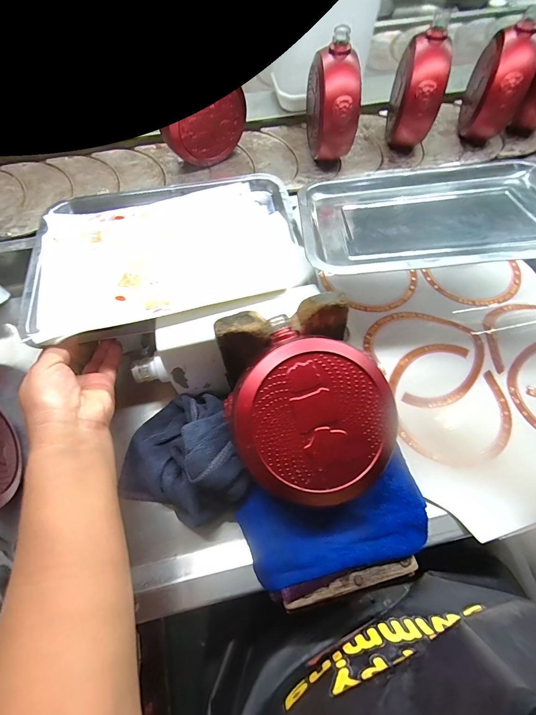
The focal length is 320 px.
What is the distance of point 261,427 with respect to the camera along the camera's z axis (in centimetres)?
24.7

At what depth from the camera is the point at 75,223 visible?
1.487 feet

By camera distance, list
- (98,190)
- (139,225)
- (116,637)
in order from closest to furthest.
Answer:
(116,637) < (139,225) < (98,190)

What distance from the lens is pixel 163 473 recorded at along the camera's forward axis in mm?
314

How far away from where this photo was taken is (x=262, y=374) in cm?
25.2

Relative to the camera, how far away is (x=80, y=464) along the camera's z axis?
0.25m

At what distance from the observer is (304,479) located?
246 mm

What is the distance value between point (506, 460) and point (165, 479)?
1.173 ft

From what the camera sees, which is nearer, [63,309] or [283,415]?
[283,415]

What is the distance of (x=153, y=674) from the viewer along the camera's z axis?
2.083 feet

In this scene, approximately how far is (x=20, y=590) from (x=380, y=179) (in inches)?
21.18

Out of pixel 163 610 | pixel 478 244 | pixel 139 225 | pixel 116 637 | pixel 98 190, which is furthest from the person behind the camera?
pixel 98 190

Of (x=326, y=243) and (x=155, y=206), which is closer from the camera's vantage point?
(x=326, y=243)

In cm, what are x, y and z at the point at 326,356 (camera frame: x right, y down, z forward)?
(4.7, -0.1, 25.9)

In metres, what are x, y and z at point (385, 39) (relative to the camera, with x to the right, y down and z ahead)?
(0.271, -0.735, 0.738)

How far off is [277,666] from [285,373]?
0.27 metres

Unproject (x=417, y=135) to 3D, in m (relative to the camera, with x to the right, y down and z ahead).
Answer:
(0.248, -0.367, 0.529)

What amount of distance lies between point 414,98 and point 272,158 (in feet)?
0.76

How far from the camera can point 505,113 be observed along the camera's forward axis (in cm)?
51.9

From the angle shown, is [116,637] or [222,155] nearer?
[116,637]

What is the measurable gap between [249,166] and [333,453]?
0.52 m

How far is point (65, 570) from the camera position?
210mm

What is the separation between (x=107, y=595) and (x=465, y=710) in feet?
0.70
